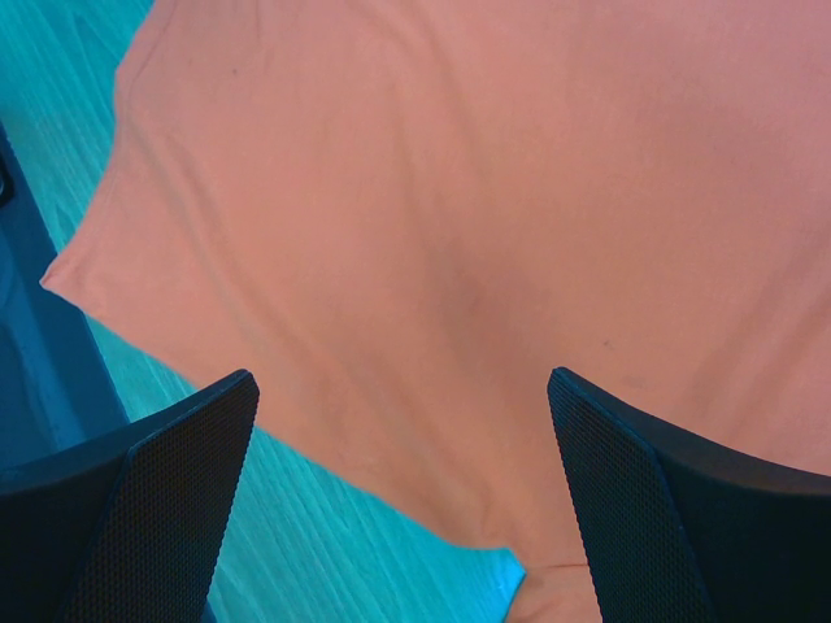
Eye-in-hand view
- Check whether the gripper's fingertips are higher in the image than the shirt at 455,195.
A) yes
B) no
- B)
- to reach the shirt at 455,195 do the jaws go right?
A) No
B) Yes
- B)
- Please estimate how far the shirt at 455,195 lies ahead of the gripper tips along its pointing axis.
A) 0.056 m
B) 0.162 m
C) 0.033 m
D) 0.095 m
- B)
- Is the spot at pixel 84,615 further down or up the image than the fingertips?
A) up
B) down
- B)
